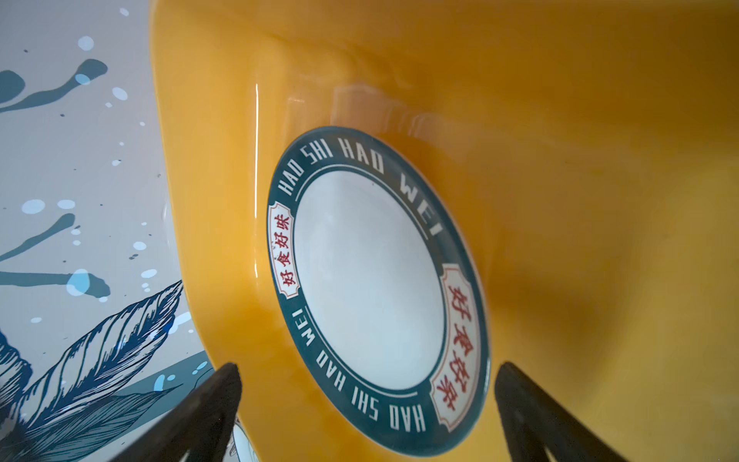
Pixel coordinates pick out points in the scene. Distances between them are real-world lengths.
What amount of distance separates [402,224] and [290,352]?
0.17 meters

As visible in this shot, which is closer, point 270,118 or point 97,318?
point 270,118

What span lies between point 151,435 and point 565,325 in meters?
0.13

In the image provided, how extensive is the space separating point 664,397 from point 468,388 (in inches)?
2.40

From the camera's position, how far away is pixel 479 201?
110 millimetres

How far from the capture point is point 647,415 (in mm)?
89

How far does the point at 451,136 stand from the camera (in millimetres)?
112

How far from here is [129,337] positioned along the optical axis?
34.2cm

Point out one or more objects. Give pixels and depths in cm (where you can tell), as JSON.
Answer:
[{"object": "plastic bin", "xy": [560, 100]}, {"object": "green-rimmed plate", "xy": [368, 280], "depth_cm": 15.2}]

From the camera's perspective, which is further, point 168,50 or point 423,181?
point 168,50

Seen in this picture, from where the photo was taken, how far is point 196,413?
7.1 centimetres

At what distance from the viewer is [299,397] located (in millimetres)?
208

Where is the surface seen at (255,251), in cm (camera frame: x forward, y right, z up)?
(25.7, -11.3, -1.9)

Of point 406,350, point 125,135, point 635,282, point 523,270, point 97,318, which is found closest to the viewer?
point 635,282

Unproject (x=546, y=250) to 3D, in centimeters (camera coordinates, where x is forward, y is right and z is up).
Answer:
(9.8, 6.7, -0.7)

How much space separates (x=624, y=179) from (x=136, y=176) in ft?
1.30

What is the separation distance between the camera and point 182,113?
0.17m

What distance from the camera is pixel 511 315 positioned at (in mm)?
112
